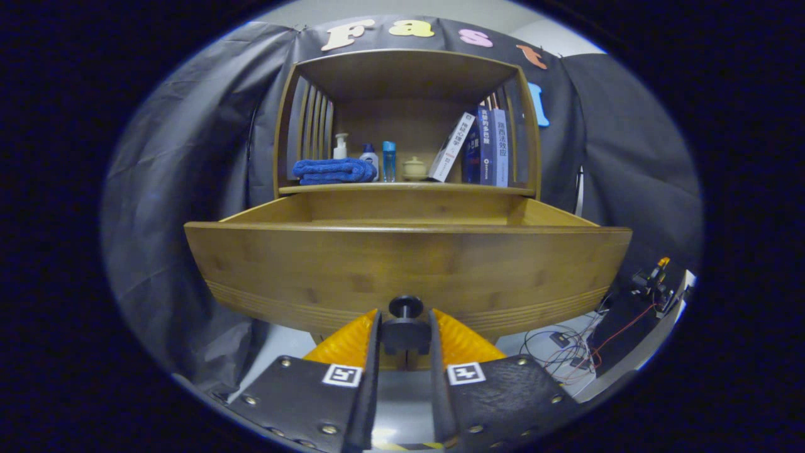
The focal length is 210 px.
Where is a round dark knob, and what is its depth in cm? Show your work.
Pixel: (406, 306)
Opposite edges: (388, 305), (423, 307)
Apparent span = sqrt((423 - 388)^2 + (307 - 305)^2) = 35 px
Real span ≈ 2.6 cm
Distance from the camera = focal length * real span / apparent span = 210 * 2.6 / 35 = 15.6 cm
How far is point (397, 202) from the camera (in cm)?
44.6
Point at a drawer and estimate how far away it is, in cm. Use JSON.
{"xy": [309, 260], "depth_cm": 14.7}
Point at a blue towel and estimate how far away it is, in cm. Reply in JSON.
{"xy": [334, 170], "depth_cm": 39.6}
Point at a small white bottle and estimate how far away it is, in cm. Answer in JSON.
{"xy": [367, 145], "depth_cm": 59.2}
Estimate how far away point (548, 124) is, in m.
0.658
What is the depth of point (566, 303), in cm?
16.3
